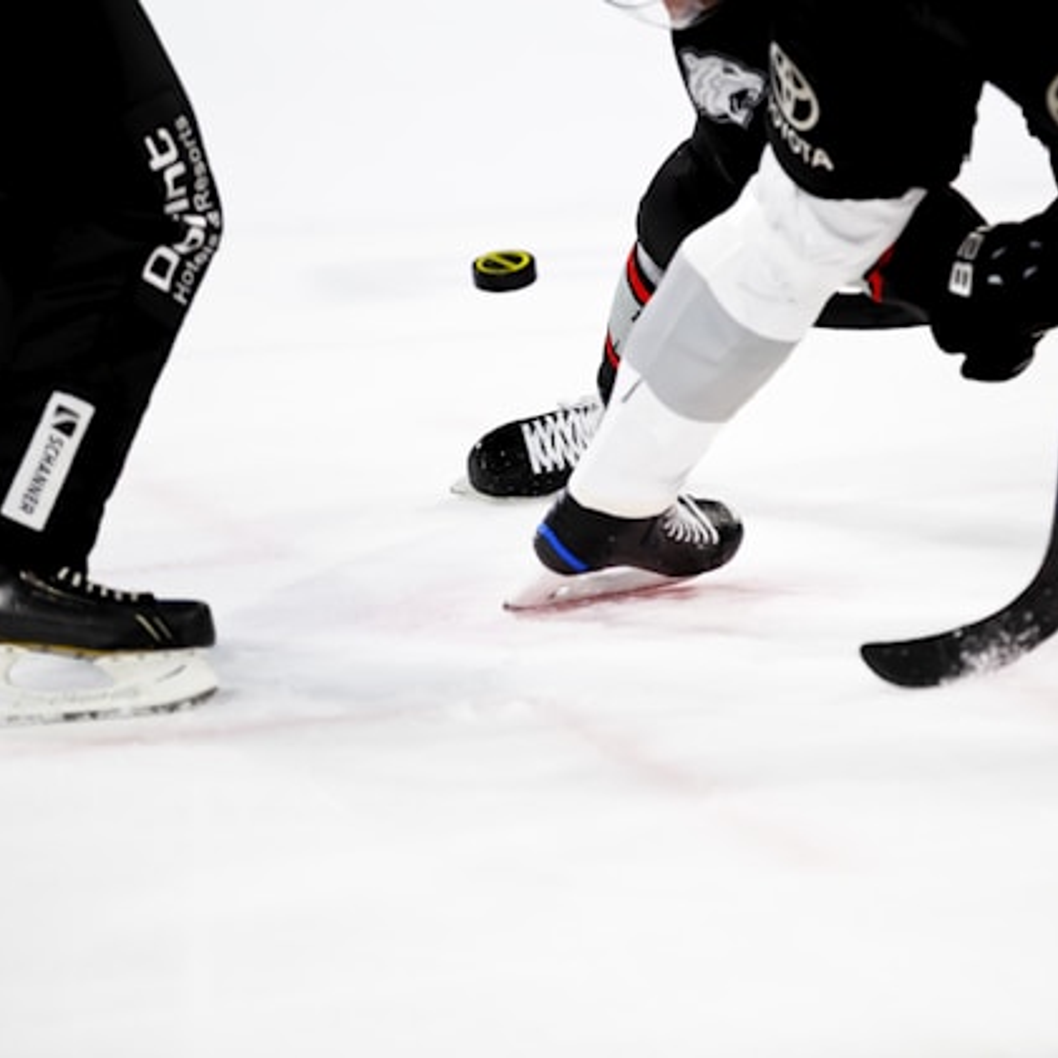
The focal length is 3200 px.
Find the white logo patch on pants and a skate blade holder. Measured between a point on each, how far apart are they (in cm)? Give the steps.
White logo patch on pants: pixel (46, 462), depth ≈ 314.4 cm
Skate blade holder: pixel (56, 686), depth ≈ 325.1 cm
Difference across the image ≈ 22.6 cm
Depth difference = 325.1 - 314.4 = 10.7 cm
Straight-line distance = √(difference across the image² + depth difference²) = √(22.6² + 10.7²) = 25.0 cm
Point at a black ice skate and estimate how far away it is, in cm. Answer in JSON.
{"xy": [54, 646], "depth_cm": 319.2}
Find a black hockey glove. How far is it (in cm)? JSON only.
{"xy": [1039, 288], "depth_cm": 303.3}
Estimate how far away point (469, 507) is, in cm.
402.5
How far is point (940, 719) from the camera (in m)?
2.97
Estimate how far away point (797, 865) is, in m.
2.67
